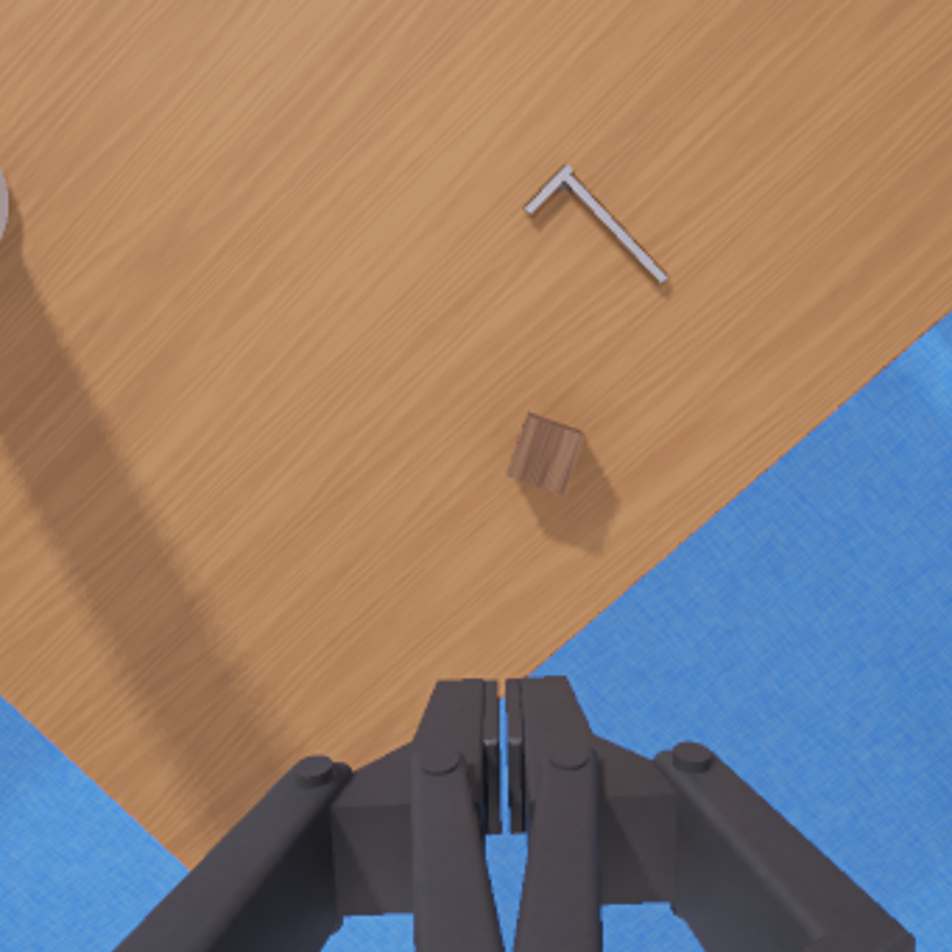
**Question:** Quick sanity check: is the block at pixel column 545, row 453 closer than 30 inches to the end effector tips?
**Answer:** Yes

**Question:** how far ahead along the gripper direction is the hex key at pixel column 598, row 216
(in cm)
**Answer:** Estimated 32.2 centimeters.

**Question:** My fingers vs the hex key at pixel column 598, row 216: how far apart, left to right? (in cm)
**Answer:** Approximately 6.1 centimeters to the right.

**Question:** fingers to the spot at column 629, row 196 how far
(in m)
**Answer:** It's 0.370 meters.

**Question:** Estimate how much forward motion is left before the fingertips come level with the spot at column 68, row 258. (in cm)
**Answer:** 34.7 centimeters more.

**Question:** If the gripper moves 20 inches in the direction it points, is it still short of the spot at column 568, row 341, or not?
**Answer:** No

